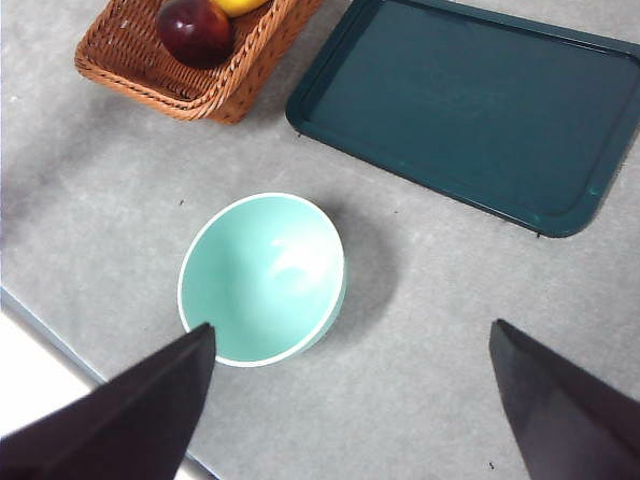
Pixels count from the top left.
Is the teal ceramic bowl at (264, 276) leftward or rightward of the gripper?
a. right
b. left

b.

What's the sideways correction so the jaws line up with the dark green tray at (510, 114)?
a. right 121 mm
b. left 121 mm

a.

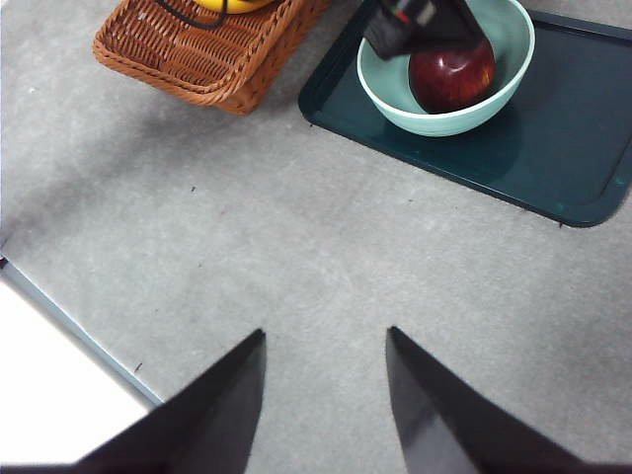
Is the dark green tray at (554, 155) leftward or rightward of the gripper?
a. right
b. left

a.

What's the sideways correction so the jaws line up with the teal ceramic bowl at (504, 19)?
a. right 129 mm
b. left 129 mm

a.

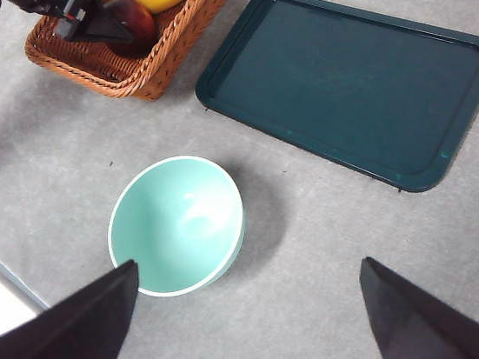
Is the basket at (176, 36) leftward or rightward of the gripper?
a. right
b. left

b.

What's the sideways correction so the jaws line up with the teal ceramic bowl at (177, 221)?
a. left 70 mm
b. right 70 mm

a.

